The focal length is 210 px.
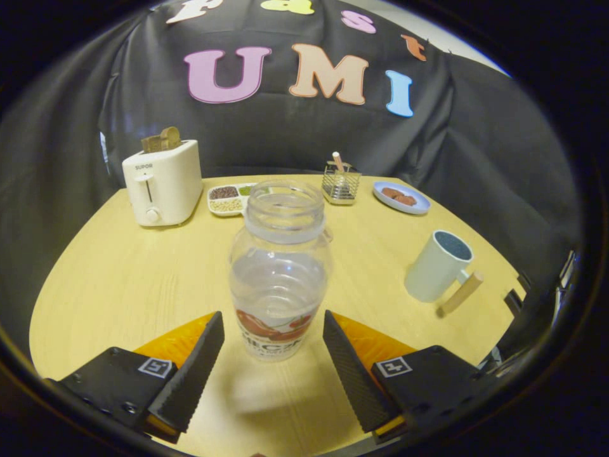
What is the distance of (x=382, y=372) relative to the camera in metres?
0.06

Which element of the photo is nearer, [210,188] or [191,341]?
[191,341]

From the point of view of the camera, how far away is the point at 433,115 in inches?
32.65

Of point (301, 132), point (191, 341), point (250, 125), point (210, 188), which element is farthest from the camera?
point (301, 132)

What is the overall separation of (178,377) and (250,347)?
0.372 ft

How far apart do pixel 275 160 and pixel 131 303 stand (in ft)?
2.42

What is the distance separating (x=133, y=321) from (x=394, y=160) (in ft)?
3.74

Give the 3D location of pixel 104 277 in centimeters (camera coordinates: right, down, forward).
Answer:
(-32.0, 8.9, 20.9)

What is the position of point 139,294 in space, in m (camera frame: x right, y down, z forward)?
(-0.227, 0.104, 0.208)

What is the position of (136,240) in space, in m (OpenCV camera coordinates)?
(-0.327, 0.023, 0.310)

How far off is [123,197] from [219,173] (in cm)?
38.8

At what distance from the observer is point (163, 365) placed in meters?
0.05

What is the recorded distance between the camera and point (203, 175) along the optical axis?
0.72 m

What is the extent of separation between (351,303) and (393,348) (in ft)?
0.60

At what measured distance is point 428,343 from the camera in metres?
0.20

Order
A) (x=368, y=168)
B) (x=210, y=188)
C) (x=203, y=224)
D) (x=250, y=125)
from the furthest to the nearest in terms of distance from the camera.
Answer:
(x=368, y=168)
(x=250, y=125)
(x=210, y=188)
(x=203, y=224)

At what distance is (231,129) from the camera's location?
2.129ft

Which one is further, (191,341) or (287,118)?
(287,118)

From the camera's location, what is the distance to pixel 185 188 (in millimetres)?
355

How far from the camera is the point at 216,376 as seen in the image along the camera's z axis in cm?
14.3

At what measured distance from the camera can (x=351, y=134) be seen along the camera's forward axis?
800mm

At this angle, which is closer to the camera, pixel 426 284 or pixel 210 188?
pixel 426 284

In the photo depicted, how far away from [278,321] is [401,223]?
49.6cm
